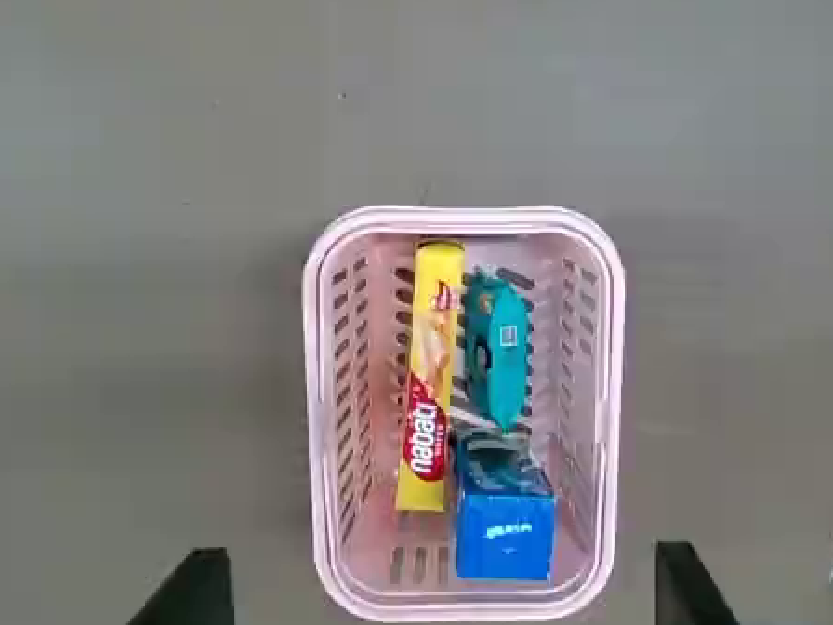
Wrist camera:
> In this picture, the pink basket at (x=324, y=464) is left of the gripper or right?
Left.
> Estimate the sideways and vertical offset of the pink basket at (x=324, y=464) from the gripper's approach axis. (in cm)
9.9 cm to the left, 8.8 cm down.
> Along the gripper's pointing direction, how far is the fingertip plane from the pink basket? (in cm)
29.8 cm.
